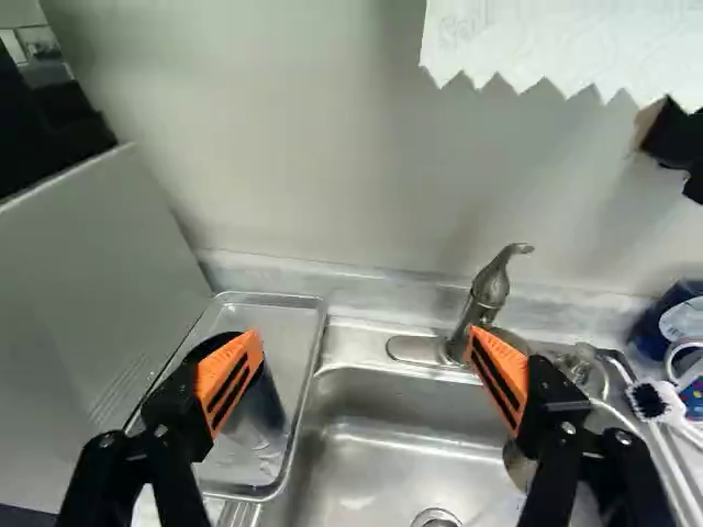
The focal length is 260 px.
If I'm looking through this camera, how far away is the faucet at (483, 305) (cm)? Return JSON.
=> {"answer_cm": 36.1}
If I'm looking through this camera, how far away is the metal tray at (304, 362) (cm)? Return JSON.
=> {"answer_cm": 45.0}
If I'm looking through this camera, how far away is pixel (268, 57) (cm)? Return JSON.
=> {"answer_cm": 30.5}
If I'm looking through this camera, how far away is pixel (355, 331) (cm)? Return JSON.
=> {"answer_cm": 51.2}
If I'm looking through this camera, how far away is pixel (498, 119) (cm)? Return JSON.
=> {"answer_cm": 31.7}
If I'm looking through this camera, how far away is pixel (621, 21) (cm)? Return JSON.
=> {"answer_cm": 12.2}
